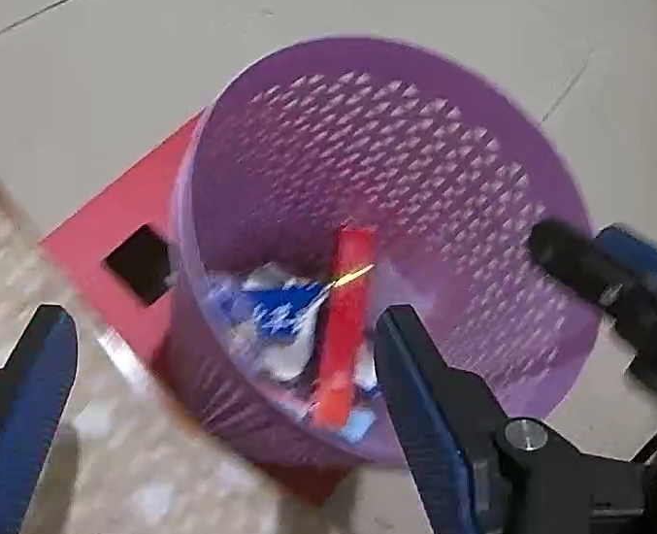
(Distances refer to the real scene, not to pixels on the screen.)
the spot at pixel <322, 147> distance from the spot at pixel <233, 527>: 25.2 cm
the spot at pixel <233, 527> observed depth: 17.2 cm
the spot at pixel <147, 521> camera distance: 16.6 cm
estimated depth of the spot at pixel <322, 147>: 36.8 cm
